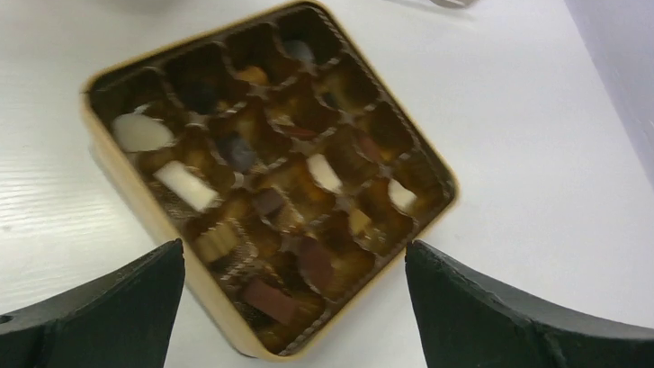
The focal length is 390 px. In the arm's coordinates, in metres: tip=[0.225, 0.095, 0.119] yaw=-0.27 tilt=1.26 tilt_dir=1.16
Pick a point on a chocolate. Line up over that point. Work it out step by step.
Chocolate: pixel (264, 297)
Spot straight below the gripper: (239, 278)
Gap right in the image: about 0.012 m
Gap up in the image: about -0.011 m
Image right, in the arm's axes = (cos(yaw), sin(yaw)) = (cos(-0.27), sin(-0.27)) = (0.964, -0.267)
Image up, in the arm's axes = (-sin(yaw), cos(yaw)) = (0.267, 0.964)
Move = gap right * image right + gap up * image up = 0.012 * (0.964, -0.267) + (-0.011) * (0.267, 0.964) = (0.009, -0.014) m
Goal = tip + move = (0.225, 0.095) + (0.009, -0.014) = (0.234, 0.081) m
Length of the move = sqrt(0.009^2 + (-0.014)^2) = 0.017 m
Lined up before moving (within 0.02 m)? 0.017 < 0.02, so yes
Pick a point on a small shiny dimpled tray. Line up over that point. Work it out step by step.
Small shiny dimpled tray: pixel (269, 161)
Spot straight below the gripper: (239, 278)
Gap right in the image: about 0.014 m
Gap up in the image: about 0.071 m
Image right, in the arm's axes = (cos(yaw), sin(yaw)) = (cos(-0.27), sin(-0.27)) = (0.964, -0.267)
Image up, in the arm's axes = (-sin(yaw), cos(yaw)) = (0.267, 0.964)
Move = gap right * image right + gap up * image up = 0.014 * (0.964, -0.267) + 0.071 * (0.267, 0.964) = (0.032, 0.065) m
Goal = tip + move = (0.225, 0.095) + (0.032, 0.065) = (0.257, 0.160) m
Length of the move = sqrt(0.032^2 + 0.065^2) = 0.072 m
Lined up before moving (within 0.02 m)? 0.072 >= 0.02, so no
